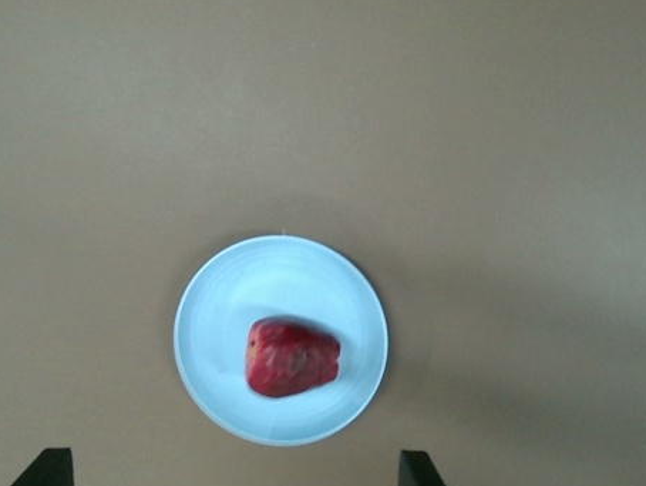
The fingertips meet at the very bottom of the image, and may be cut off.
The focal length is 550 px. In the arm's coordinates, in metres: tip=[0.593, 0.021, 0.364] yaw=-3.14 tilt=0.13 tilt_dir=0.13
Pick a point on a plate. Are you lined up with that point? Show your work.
Plate: pixel (258, 278)
Where the gripper would land: (309, 299)
Offset right in the image ≈ -0.049 m
Offset up in the image ≈ 0.020 m
Image right, in the arm's axes = (cos(yaw), sin(yaw)) = (cos(-3.14), sin(-3.14)) = (-1.000, -0.002)
Image up, in the arm's axes = (-sin(yaw), cos(yaw)) = (0.002, -1.000)
Move = offset right * image right + offset up * image up = -0.049 * (-1.000, -0.002) + 0.020 * (0.002, -1.000) = (0.049, -0.020) m
New position = tip + move = (0.593, 0.021) + (0.049, -0.020) = (0.642, 0.001) m
Distance to move = sqrt(0.049^2 + (-0.020)^2) = 0.053 m
Lined up (within 0.02 m)? 0.053 >= 0.02, so no
